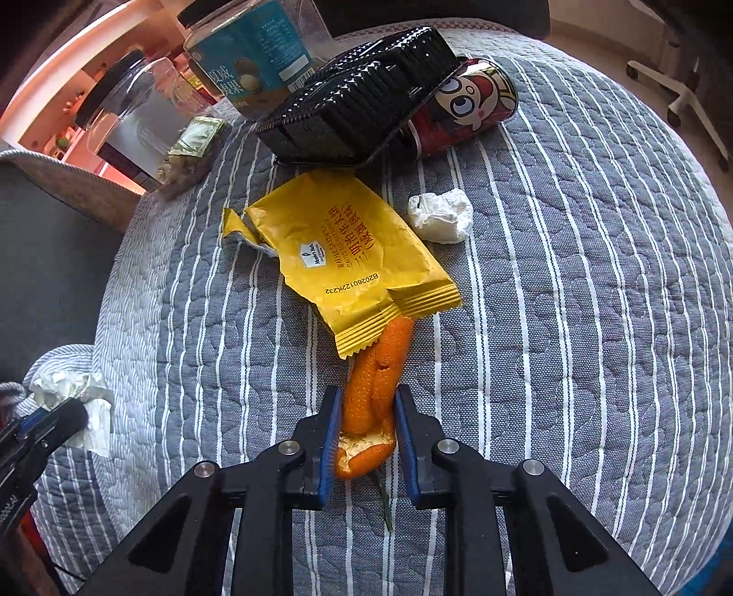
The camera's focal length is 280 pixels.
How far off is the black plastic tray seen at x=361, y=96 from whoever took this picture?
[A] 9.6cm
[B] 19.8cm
A
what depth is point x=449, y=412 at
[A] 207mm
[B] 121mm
B
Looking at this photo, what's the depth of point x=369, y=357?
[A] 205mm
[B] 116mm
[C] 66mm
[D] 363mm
B
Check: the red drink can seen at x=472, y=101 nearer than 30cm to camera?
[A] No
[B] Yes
B
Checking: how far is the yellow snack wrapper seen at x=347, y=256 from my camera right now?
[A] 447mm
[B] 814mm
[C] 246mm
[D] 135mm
D
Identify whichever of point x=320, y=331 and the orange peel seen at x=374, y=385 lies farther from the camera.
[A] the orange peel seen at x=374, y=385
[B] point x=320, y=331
B
